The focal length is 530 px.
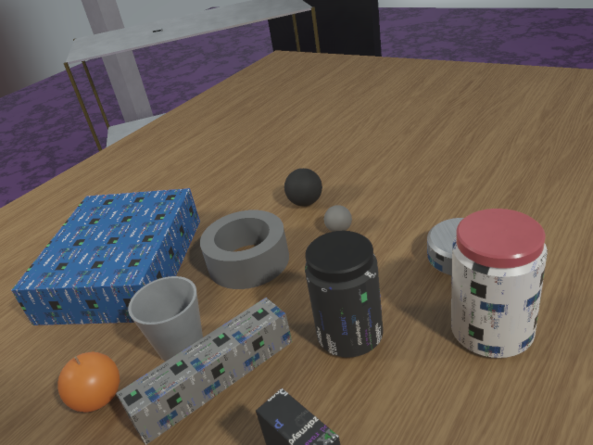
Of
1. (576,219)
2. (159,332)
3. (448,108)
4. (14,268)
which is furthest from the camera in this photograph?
(448,108)

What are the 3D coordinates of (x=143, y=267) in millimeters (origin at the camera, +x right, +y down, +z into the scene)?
(-191, 56, 661)

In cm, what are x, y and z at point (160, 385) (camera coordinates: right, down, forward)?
(-13.4, 16.0, 52.4)

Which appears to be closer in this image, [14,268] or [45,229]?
[14,268]

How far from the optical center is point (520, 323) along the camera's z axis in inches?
20.20

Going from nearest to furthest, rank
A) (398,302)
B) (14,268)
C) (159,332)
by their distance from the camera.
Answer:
(159,332) < (398,302) < (14,268)

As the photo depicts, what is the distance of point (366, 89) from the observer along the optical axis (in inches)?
46.97

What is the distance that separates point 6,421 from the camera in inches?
22.68

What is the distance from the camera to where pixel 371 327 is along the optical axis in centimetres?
55.4

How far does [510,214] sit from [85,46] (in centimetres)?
150.8

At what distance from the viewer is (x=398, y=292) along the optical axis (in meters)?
0.647

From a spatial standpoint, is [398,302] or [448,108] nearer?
[398,302]

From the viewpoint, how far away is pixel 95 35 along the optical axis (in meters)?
1.742

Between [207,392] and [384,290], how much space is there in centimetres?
24.4

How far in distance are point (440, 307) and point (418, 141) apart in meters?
0.421

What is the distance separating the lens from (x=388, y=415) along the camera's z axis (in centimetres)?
51.1

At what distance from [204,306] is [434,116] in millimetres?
607

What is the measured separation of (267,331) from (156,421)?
0.464 feet

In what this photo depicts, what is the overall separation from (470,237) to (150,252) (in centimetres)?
39.8

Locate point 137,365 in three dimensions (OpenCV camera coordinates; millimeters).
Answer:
(-184, 165, 614)

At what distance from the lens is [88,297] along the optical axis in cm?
65.6

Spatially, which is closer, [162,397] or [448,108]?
[162,397]

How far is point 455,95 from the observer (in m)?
1.092
